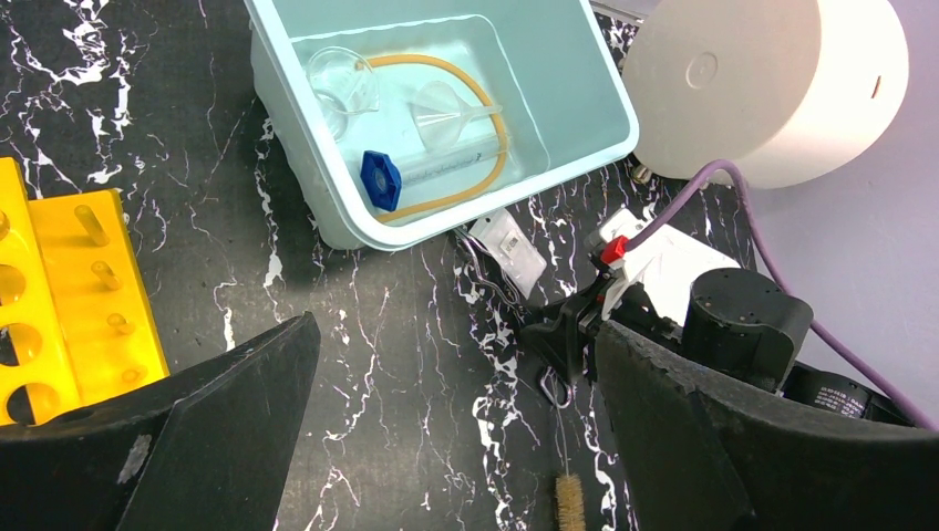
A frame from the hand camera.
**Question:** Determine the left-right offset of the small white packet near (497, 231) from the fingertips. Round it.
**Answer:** 4 centimeters to the right.

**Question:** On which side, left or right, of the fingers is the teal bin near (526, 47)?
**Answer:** Right.

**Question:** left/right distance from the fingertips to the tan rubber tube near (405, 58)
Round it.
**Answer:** 5 centimeters to the left.

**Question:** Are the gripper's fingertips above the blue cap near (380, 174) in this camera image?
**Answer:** No.

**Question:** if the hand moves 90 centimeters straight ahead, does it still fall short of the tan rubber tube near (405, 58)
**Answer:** No.

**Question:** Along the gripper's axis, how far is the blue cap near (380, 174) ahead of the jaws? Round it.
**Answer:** 25 centimeters.

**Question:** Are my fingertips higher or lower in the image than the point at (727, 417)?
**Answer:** Higher.

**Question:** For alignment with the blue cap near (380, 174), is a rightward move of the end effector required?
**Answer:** No.

